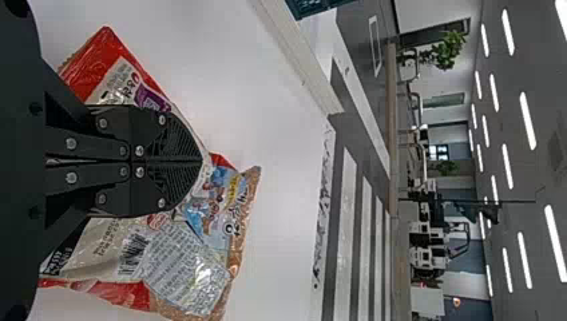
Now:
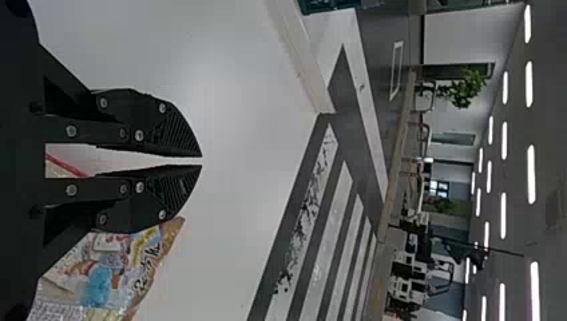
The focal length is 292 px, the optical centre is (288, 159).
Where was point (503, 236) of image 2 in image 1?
[511, 186]
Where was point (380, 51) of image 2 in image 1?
[357, 30]
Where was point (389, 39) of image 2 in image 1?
[363, 16]
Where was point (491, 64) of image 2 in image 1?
[466, 20]
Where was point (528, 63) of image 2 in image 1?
[504, 11]
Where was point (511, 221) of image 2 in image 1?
[516, 170]
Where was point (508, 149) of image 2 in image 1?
[500, 100]
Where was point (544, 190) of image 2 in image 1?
[544, 135]
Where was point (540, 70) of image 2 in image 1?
[517, 15]
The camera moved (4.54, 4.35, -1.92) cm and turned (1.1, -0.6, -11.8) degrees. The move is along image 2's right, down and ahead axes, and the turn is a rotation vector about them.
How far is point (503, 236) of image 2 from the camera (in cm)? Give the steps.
Same point in image 1: (511, 186)
Lens distortion: small
Without the rotation = (511, 186) rotated by (-1.1, 0.6, 11.8) degrees = (506, 238)
Parallax in x = 506 - 503 = 3 px, too small to triangulate
Depth by eye: about 719.8 cm
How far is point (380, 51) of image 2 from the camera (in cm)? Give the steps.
Same point in image 1: (357, 30)
Lens distortion: small
Without the rotation = (357, 30) rotated by (-1.1, 0.6, 11.8) degrees = (384, 53)
Parallax in x = 384 - 380 = 4 px, too small to triangulate
Depth by eye: about 454.9 cm
